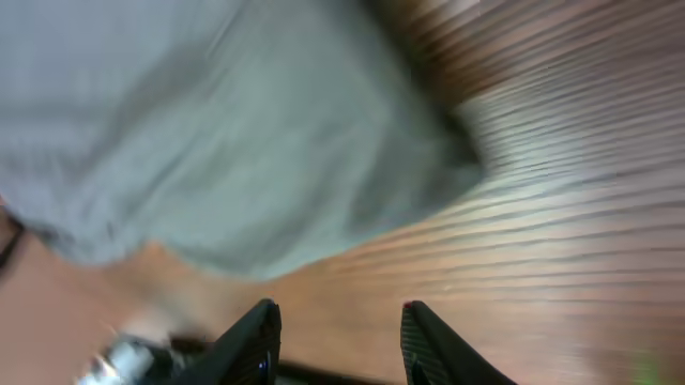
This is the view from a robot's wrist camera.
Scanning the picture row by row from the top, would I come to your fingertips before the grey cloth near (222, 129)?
No.
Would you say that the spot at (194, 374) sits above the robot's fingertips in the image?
No.
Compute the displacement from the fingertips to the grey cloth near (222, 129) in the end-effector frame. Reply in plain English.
6.8 cm left, 2.0 cm up and 12.3 cm forward to reach the grey cloth.
